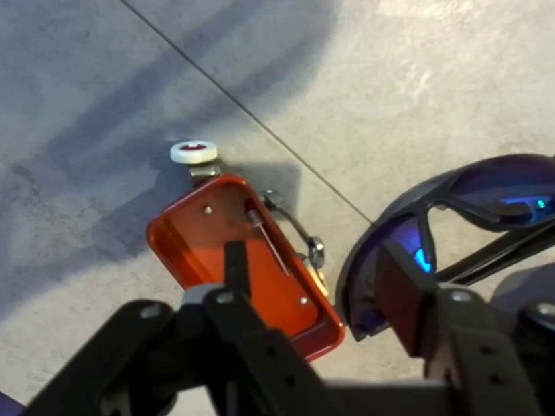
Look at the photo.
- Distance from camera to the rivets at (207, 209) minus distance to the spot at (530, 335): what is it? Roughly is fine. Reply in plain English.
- Around 107 millimeters, I think.
